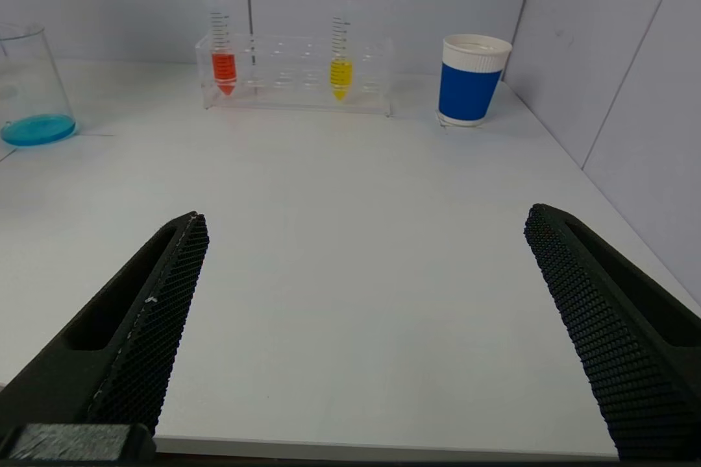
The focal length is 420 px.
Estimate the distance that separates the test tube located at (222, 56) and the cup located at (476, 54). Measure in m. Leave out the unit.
0.296
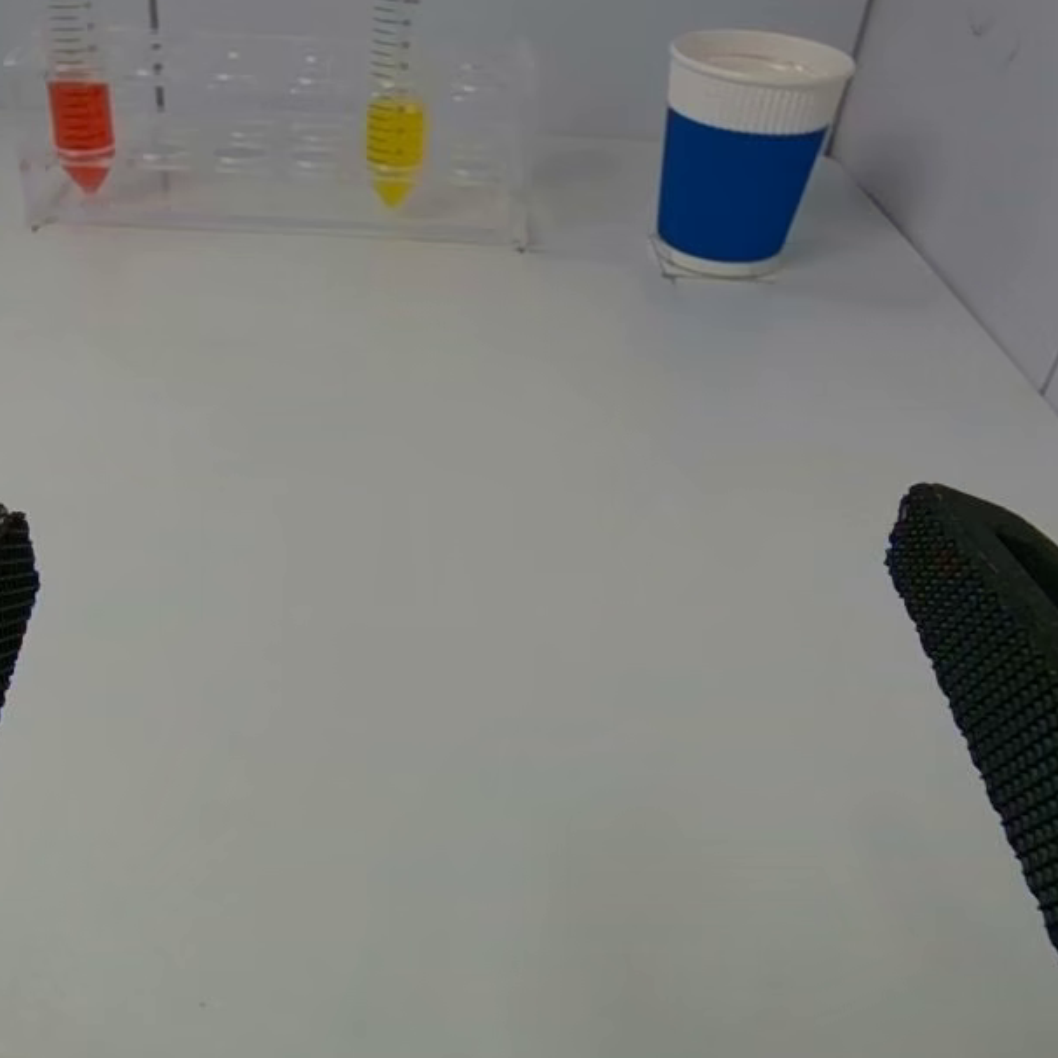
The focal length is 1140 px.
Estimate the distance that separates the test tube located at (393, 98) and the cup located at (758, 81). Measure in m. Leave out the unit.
0.158
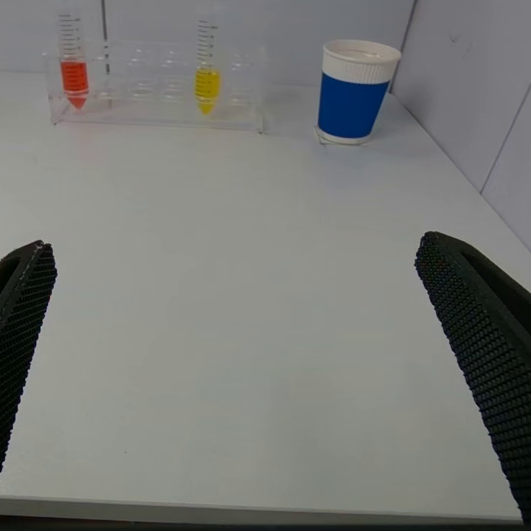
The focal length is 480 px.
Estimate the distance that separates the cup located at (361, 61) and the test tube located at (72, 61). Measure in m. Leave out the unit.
0.297
